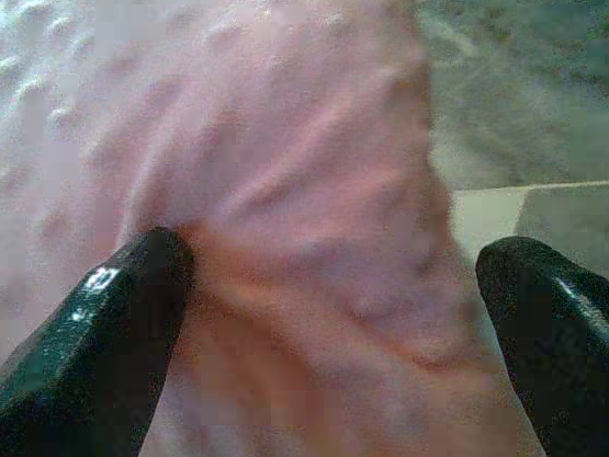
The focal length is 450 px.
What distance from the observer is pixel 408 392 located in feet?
0.298

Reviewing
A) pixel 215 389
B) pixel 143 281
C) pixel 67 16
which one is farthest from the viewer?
pixel 67 16

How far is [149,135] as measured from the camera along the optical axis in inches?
4.07

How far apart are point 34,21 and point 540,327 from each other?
0.157m

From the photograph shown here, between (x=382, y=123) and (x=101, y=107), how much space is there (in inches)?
2.71

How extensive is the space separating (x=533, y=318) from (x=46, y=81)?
130 millimetres

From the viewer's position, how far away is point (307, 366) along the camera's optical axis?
0.096m

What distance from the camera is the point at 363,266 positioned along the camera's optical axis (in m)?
0.093

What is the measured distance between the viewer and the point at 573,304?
0.067 meters

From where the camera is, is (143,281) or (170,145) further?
(170,145)

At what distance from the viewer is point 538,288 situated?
7.7cm

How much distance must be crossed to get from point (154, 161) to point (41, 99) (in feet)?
0.142

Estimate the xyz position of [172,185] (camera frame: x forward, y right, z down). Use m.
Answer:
(0.101, -0.030, -0.010)

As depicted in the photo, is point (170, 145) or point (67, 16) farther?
point (67, 16)

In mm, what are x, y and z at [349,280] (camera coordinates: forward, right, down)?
(94, 10, 11)

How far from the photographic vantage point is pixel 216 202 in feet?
0.332

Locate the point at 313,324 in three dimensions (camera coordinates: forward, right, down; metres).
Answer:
(0.095, 0.002, 0.021)

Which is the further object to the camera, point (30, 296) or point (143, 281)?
point (30, 296)

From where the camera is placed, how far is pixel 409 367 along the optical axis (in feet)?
0.302

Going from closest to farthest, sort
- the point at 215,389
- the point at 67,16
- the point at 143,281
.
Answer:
1. the point at 143,281
2. the point at 215,389
3. the point at 67,16

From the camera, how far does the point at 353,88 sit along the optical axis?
0.328 feet

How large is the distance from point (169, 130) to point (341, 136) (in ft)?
0.129

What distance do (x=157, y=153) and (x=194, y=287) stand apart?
1.25 inches
